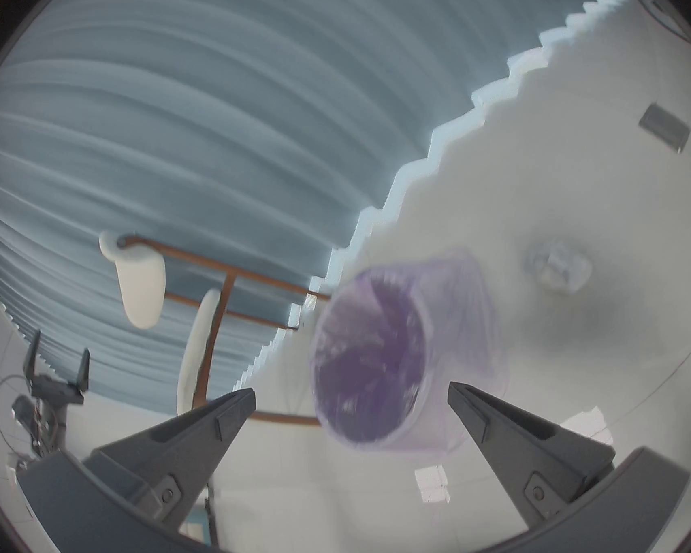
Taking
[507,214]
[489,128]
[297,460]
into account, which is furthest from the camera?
[297,460]

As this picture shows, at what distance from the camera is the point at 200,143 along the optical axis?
0.475 m

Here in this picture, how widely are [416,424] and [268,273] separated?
2.670ft

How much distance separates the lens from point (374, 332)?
304 mm

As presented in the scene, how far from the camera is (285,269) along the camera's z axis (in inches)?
33.86

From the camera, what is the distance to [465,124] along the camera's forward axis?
506mm

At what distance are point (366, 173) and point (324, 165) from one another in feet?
0.479

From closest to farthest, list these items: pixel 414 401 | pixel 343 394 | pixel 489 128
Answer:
1. pixel 414 401
2. pixel 343 394
3. pixel 489 128

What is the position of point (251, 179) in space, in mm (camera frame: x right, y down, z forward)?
(-282, -292, 574)

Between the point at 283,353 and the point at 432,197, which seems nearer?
the point at 432,197

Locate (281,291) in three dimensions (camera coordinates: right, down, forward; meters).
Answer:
(-0.276, 0.065, 0.886)

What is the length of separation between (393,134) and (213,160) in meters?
0.527

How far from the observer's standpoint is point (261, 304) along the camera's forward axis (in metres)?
0.957

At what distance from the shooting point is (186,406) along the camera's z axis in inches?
12.78

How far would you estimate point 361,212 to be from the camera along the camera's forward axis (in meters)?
0.787

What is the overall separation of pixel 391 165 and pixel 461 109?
29.3 centimetres

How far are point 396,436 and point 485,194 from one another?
50.6cm

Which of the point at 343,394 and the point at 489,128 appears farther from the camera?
the point at 489,128

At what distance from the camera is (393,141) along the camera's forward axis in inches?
22.48

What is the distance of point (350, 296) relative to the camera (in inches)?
12.03

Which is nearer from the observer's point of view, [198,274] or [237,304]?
[198,274]

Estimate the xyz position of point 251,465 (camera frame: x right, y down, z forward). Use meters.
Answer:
(-0.610, 1.180, 0.963)

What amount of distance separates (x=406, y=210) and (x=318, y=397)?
56.5 cm
